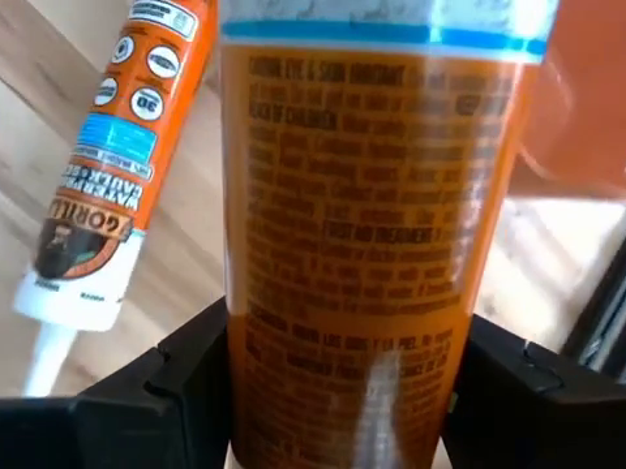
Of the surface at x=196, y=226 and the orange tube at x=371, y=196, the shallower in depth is the orange tube at x=371, y=196.
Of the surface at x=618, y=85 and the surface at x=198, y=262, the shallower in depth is the surface at x=198, y=262.
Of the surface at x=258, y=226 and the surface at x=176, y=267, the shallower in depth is the surface at x=258, y=226.
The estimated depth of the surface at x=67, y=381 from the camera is 24.6 centimeters.
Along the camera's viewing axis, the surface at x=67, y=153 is 24.8 centimeters out.
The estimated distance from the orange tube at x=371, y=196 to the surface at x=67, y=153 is 25.3 centimeters.
